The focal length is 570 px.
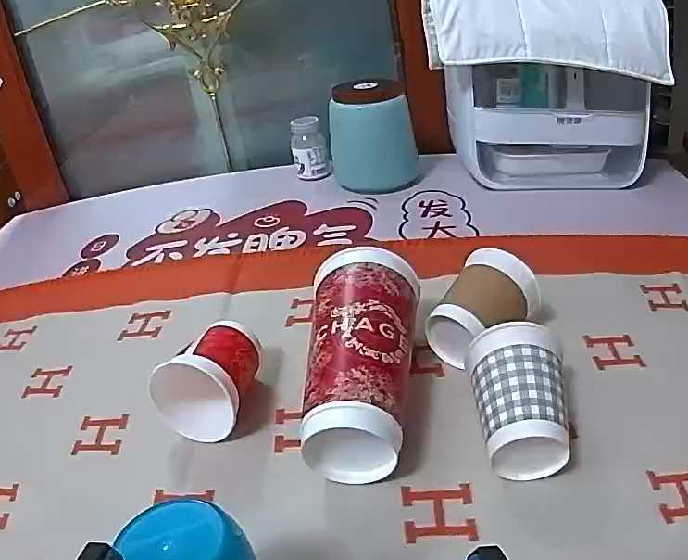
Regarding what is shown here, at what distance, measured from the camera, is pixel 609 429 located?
35.6cm

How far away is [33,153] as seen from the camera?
2.765 feet

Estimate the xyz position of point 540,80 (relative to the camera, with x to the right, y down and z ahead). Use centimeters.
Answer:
(23.2, -24.7, 62.6)

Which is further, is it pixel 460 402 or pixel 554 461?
pixel 460 402

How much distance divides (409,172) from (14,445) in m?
0.542

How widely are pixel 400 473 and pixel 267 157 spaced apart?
65.0 centimetres

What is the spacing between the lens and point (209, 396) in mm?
374

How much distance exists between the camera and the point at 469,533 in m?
0.301

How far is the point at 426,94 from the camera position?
0.786 m

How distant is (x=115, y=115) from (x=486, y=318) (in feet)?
2.330

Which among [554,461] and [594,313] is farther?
[594,313]

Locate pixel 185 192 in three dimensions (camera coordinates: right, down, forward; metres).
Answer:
(-0.226, -0.134, 0.809)

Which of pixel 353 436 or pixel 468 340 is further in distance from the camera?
pixel 468 340

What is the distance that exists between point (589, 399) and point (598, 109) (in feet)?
1.305

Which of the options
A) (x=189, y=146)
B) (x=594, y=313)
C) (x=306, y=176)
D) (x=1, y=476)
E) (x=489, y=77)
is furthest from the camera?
(x=189, y=146)

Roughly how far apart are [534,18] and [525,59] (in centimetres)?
5.2

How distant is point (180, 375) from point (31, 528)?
0.514ft

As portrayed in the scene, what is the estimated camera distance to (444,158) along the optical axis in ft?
2.614

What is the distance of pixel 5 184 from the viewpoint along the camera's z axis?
181.3 centimetres

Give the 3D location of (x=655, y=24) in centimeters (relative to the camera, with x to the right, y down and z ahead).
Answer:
(35.8, -31.7, 54.6)

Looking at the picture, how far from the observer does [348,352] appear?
348 millimetres

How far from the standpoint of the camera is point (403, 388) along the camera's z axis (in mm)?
349

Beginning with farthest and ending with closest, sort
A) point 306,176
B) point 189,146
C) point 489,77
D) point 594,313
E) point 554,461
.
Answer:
point 189,146 > point 306,176 > point 489,77 > point 594,313 > point 554,461
